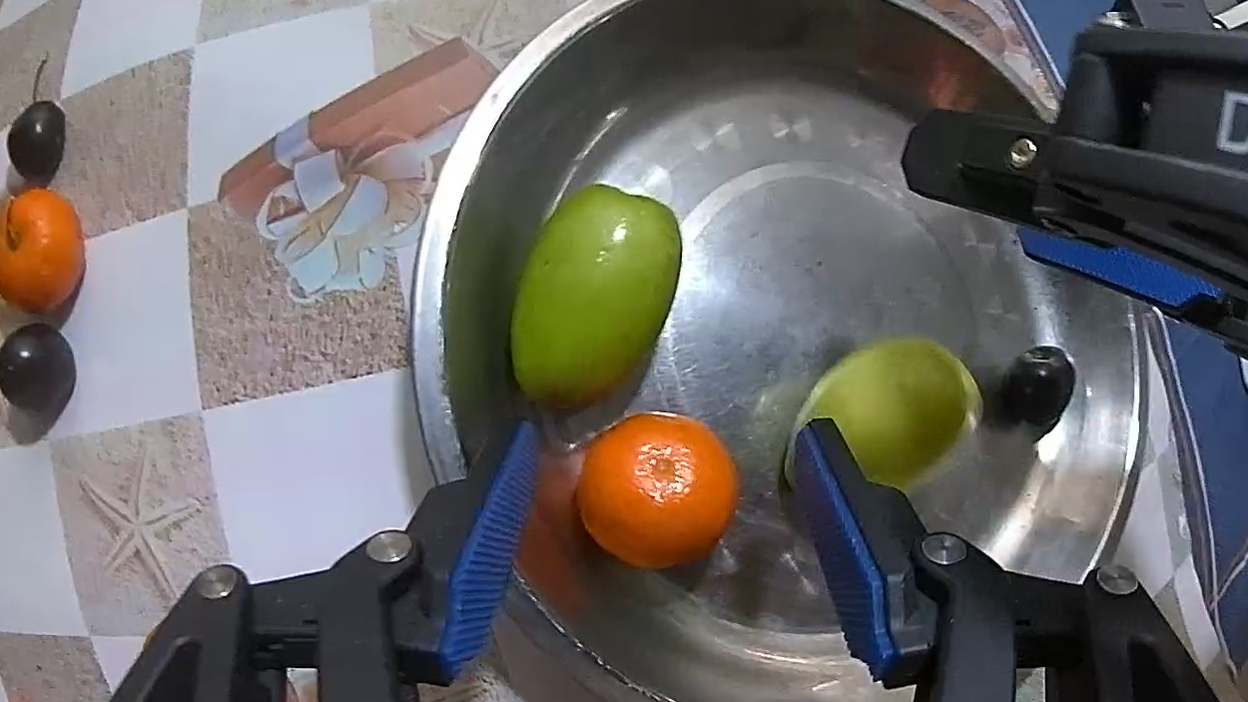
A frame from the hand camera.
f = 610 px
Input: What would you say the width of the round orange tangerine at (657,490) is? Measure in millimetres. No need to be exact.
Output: 37
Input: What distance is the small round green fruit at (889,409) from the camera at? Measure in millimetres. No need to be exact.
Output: 138
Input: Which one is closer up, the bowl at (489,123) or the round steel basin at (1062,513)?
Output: bowl
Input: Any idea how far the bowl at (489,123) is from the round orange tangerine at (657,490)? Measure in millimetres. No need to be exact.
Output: 94
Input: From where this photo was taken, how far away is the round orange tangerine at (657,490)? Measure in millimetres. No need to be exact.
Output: 127
